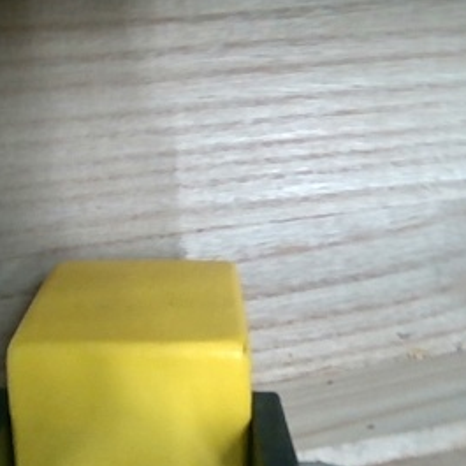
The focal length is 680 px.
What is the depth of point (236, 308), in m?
0.16
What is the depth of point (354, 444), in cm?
19.4
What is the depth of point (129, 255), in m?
0.21
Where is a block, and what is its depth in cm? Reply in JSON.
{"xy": [132, 400], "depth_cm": 13.9}
